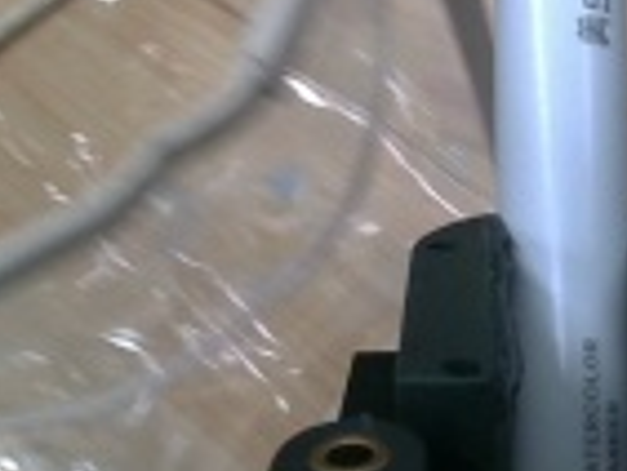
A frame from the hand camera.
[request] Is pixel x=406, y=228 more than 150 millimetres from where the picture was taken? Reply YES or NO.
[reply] YES
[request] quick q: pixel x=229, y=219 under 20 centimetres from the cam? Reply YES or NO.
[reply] NO
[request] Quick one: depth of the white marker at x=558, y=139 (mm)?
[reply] Around 102 millimetres.
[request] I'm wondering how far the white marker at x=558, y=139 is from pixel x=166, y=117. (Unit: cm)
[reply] Somewhere around 32.2 centimetres.
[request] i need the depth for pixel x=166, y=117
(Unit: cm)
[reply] It's roughly 41.1 centimetres from the lens.
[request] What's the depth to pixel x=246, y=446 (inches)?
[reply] Estimated at 13.2 inches.
